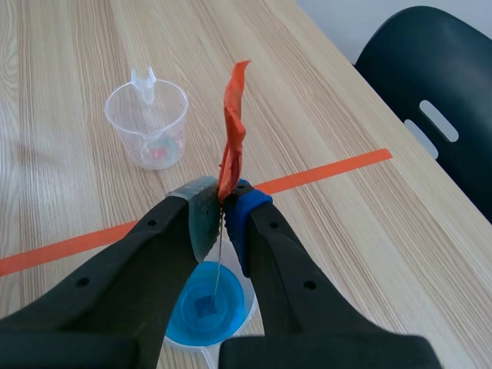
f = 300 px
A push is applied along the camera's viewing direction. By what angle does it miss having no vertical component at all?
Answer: 57 degrees
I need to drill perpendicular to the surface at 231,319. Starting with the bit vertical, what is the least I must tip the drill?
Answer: 32 degrees
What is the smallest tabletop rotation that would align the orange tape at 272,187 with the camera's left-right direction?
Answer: 21 degrees
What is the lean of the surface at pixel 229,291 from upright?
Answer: 56 degrees
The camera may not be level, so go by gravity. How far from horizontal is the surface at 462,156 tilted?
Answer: 83 degrees
